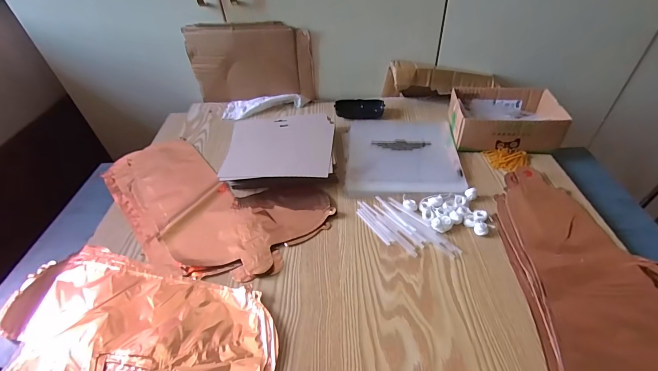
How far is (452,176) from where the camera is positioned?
22.45 inches

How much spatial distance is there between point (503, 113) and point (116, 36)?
1.06 m

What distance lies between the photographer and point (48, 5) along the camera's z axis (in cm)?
80.7

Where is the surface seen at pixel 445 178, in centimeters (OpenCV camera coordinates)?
(20.7, -1.3, 57.1)

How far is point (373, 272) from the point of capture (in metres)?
0.45

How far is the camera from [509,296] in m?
0.41

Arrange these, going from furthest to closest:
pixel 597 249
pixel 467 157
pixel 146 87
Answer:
pixel 146 87, pixel 467 157, pixel 597 249

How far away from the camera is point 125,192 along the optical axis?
607mm

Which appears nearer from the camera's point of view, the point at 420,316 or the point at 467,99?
the point at 420,316

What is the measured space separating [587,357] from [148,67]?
1226 mm

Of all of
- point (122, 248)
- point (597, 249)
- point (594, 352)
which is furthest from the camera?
point (122, 248)

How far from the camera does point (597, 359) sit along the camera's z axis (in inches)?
13.83

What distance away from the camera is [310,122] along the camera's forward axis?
0.68 m

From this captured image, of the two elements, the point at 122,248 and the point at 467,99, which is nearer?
the point at 122,248

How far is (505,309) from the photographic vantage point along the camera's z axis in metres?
0.40

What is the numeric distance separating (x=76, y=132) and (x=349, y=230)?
49.38 inches

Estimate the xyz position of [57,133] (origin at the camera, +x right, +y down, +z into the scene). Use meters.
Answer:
(-0.975, -0.188, 1.163)

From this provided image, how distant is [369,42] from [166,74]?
71.4 centimetres

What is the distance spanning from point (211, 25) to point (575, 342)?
82.3 centimetres

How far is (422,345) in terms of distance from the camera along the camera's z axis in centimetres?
37.7

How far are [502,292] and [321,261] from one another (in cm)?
24.2

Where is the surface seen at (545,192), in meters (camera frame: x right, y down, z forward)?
(0.358, 0.011, 0.534)

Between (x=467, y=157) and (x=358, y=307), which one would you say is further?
(x=467, y=157)
